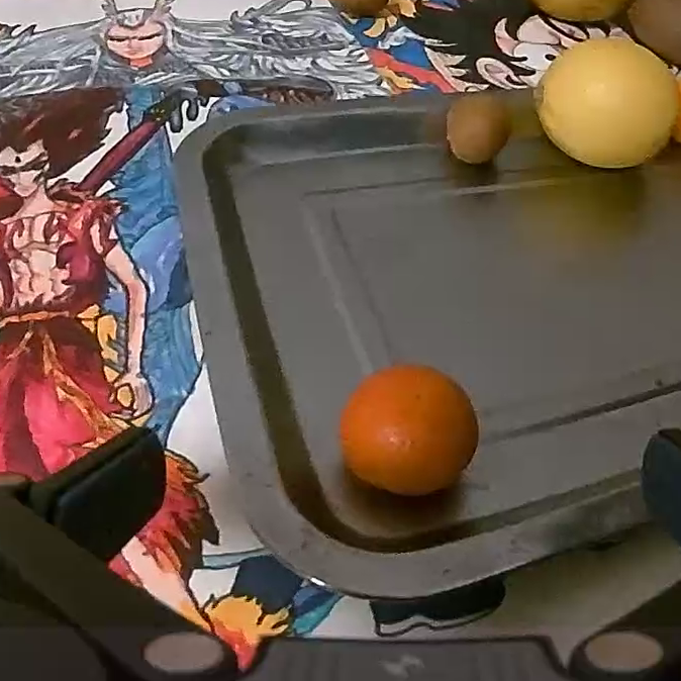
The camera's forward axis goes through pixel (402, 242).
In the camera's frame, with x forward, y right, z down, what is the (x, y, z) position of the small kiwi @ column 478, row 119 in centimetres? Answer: (29.5, 2.9, -5.4)
